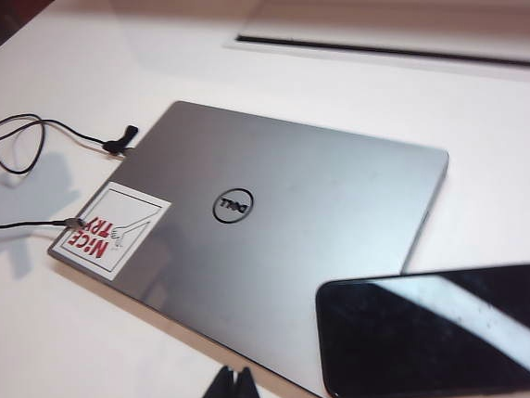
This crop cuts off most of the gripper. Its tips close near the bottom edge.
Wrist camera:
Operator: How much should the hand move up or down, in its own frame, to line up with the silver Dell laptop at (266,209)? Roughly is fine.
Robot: It's 11 centimeters down in the gripper's frame.
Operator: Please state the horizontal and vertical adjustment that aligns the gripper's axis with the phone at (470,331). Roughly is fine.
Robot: Move the gripper 13 centimeters right and 12 centimeters down.
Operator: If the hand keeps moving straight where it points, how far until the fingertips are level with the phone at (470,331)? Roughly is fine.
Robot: About 14 centimeters.
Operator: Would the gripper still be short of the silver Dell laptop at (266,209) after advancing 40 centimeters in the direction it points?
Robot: no
